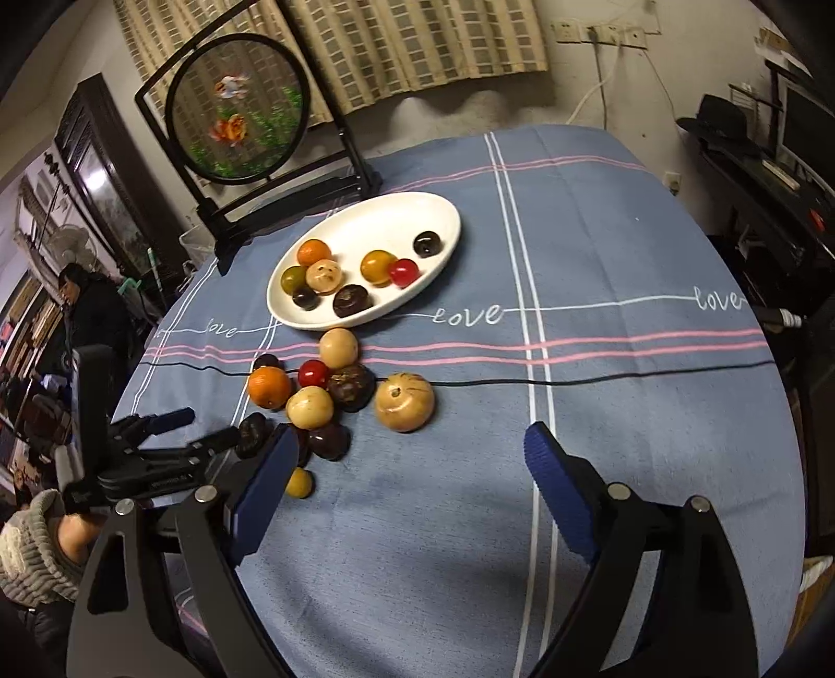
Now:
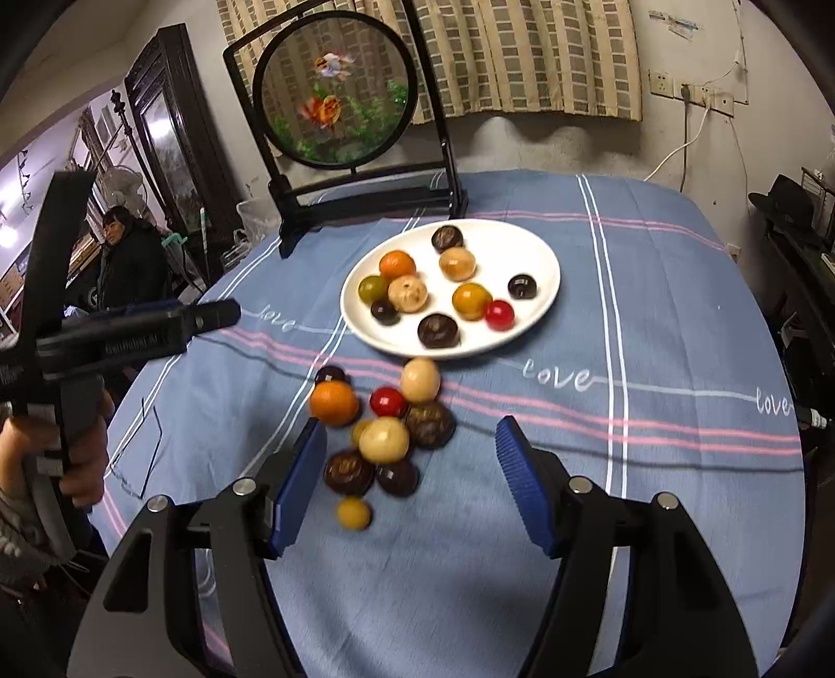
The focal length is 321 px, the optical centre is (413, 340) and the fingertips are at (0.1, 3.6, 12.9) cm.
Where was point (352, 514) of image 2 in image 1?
[297, 485]
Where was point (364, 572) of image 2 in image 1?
[315, 536]
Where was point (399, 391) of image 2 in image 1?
[321, 362]
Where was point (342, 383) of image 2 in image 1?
[274, 368]
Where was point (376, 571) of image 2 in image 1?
[324, 533]
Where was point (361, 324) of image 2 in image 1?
[285, 312]
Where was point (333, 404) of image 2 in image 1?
[264, 386]
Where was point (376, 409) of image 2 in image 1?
[301, 382]
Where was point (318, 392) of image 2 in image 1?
[252, 379]
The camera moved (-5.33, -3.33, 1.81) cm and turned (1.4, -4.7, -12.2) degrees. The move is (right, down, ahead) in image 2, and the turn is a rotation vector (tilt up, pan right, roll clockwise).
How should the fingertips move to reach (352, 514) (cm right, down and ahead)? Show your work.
In image 1: (297, 485)
Lens distortion: too large to triangulate
Estimated depth ≈ 21.2 cm
Right of the camera ≈ -4.6 cm
Down from the camera ≈ 13.1 cm
From the fingertips = (right, down, depth) - fingertips = (-4.6, 13.1, 21.2) - (0.1, 3.6, 12.9) = (-4.7, 9.5, 8.3) cm
Is that point where the fingertips would close? no
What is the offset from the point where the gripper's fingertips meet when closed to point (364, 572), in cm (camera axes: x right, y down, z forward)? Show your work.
In image 1: (315, 536)
Lens distortion: too large to triangulate
Estimated depth ≈ 18.9 cm
Right of the camera ≈ -3.6 cm
Down from the camera ≈ 17.1 cm
From the fingertips = (right, down, depth) - fingertips = (-3.6, 17.1, 18.9) - (0.1, 3.6, 12.9) = (-3.7, 13.5, 6.0) cm
Is that point where the fingertips would close? no
